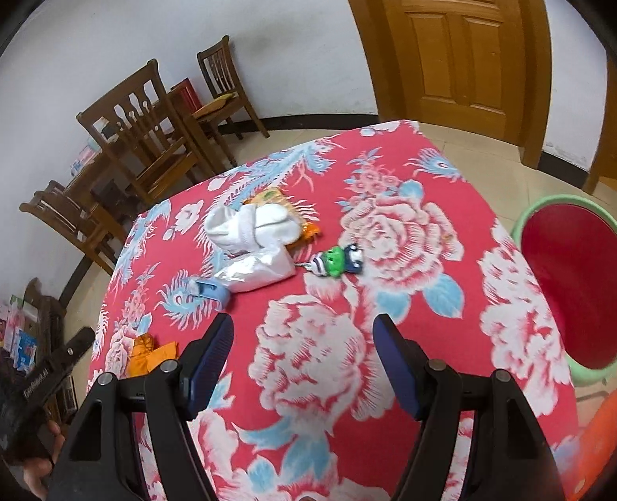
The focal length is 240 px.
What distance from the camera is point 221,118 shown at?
1.388 m

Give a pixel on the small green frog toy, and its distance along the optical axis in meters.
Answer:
(334, 261), 0.197 meters

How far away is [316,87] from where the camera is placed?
129.4cm

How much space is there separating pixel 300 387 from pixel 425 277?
13.1 centimetres

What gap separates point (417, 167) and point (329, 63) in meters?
1.299

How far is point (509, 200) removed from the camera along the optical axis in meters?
0.786

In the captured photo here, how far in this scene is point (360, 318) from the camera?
17.9 centimetres

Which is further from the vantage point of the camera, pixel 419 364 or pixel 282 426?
pixel 282 426

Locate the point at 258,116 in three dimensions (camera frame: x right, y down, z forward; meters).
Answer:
(-0.409, -1.103, 1.748)

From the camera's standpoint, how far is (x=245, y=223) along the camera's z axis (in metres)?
0.210

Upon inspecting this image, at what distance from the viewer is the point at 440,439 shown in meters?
0.040

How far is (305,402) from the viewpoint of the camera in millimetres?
151

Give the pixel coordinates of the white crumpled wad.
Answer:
(251,229)

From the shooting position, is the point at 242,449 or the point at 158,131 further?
the point at 158,131

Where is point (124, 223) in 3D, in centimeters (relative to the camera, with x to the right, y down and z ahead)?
(-109.0, -16.3, 113.4)

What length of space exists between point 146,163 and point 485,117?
5.935 feet

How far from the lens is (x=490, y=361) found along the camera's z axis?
12.4 cm

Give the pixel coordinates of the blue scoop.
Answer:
[212, 290]

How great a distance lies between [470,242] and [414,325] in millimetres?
95

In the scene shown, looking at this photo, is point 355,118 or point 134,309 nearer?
point 134,309
